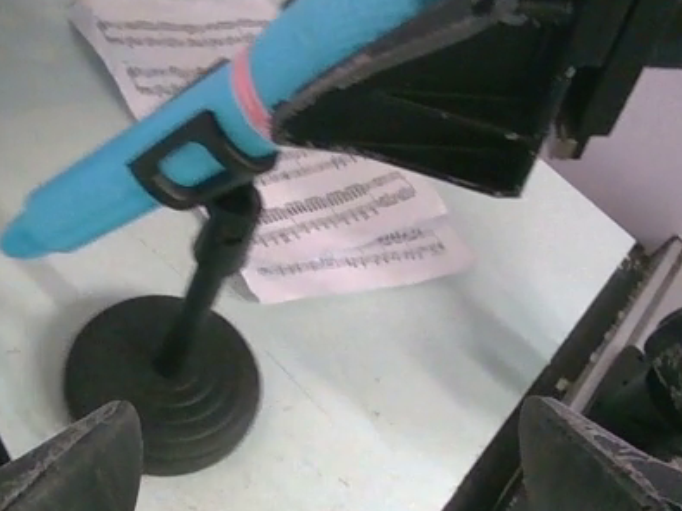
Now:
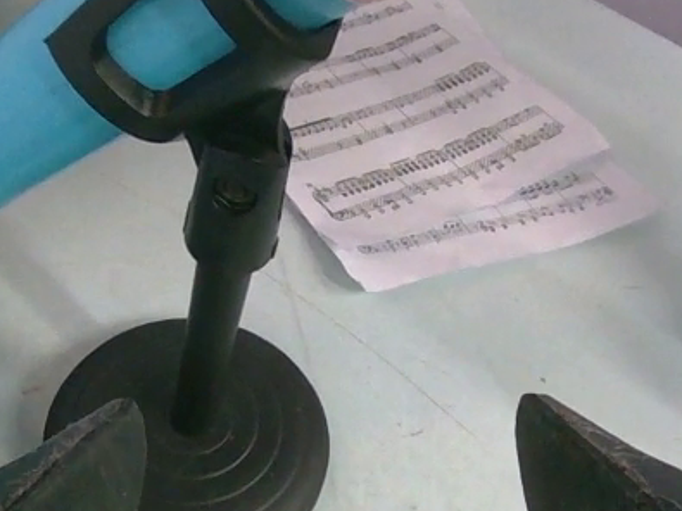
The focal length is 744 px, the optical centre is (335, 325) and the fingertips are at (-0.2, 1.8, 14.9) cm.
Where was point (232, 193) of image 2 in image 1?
[226, 233]
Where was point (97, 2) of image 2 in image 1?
[154, 150]
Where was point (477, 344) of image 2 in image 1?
[334, 349]
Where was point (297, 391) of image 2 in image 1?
[244, 358]
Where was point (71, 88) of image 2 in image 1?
[139, 187]
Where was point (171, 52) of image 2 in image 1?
[192, 170]
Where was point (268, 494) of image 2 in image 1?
[212, 425]
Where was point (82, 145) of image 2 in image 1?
[136, 212]
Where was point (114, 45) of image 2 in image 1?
[162, 167]
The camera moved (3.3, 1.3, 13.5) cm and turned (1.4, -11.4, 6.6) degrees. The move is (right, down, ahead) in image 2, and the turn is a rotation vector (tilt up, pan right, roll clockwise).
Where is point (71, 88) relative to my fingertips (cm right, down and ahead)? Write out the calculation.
Same point in image 1: (139, 187)
Lens distortion: small
With the camera's turn undone = (139, 187) rotated by (-1.4, 11.4, -6.6) degrees = (279, 224)
Parallax in x = 279 − 71 = 208 px
Pixels from centre = 279 − 335 = -56 px
Depth = (focal length × move right − pixels from centre × move ahead) / parallax = (744 × 3.3 − (-56) × 13.5) / 208 = (2455.2 − (-756)) / 208 = 3211.2 / 208 = 15.4 cm
Right of the camera = (x − centre x) × depth / focal length = (71 − 335) × 15.4 / 744 = -5.5 cm
Down from the camera = (y − centre y) × depth / focal length = (88 − 325) × 15.4 / 744 = -4.9 cm
Offset = (right, down, depth) − fingertips = (-5.5, -4.9, 15.4) − (-0.2, 1.8, 14.9) = (-5.3, -6.7, 0.5) cm
Would closing now pinch that exact spot? no
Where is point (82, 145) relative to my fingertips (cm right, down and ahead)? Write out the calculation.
Same point in image 1: (136, 212)
Lens distortion: small
With the camera's turn undone = (136, 212) rotated by (-1.4, 11.4, -6.6) degrees = (279, 248)
Parallax in x = 279 − 82 = 197 px
Pixels from centre = 279 − 335 = -56 px
Depth = (focal length × move right − pixels from centre × move ahead) / parallax = (744 × 3.3 − (-56) × 13.5) / 197 = (2455.2 − (-756)) / 197 = 3211.2 / 197 = 16.3 cm
Right of the camera = (x − centre x) × depth / focal length = (82 − 335) × 16.3 / 744 = -5.5 cm
Down from the camera = (y − centre y) × depth / focal length = (145 − 325) × 16.3 / 744 = -3.9 cm
Offset = (right, down, depth) − fingertips = (-5.5, -3.9, 16.3) − (-0.2, 1.8, 14.9) = (-5.3, -5.7, 1.4) cm
Would closing now pinch that exact spot? no
